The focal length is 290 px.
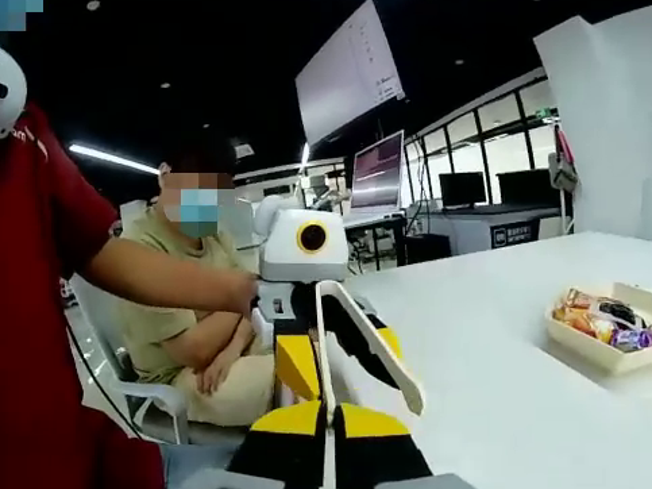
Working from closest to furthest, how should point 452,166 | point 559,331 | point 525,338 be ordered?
point 559,331
point 525,338
point 452,166

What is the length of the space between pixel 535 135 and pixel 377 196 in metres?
3.343

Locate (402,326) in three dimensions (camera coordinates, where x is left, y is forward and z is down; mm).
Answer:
(-105, 365, 110)

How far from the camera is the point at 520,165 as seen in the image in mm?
3089

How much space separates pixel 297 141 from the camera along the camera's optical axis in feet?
17.349

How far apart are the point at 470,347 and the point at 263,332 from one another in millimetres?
229

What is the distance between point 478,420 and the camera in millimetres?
163

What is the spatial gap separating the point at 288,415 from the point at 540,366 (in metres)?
0.256

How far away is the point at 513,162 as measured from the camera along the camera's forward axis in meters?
3.196

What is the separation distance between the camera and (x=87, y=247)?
0.913 ft

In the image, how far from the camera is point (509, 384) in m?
0.193

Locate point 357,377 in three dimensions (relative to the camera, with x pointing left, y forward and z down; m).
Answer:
(-0.032, 0.263, 0.133)

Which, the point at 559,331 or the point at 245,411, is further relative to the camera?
the point at 245,411

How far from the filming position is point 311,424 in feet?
0.274

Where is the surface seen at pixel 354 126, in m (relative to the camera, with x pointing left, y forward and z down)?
(-0.089, 0.845, -0.376)

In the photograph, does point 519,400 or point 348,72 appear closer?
point 519,400

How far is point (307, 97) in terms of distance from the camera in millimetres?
1045

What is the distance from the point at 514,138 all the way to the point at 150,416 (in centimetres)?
443.7

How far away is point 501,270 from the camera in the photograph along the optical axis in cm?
52.9

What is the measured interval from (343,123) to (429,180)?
4.966 metres

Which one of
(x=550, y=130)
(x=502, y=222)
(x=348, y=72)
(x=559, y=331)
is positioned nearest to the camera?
(x=559, y=331)

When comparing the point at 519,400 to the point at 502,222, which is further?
the point at 502,222

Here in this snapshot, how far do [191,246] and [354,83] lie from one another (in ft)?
2.146
